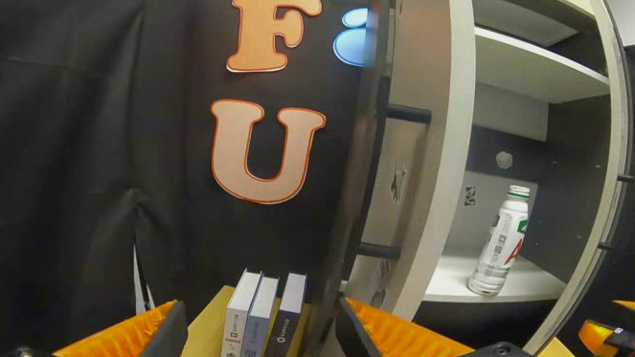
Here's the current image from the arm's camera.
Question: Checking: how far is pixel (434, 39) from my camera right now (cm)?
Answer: about 17.7cm

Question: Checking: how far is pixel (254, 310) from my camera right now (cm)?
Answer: about 42.9cm

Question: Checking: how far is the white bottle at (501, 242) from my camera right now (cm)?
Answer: about 41.2cm

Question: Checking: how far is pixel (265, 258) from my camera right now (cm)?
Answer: about 87.6cm

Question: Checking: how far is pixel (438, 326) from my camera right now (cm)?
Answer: about 59.9cm

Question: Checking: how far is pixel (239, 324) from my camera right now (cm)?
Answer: about 42.3cm

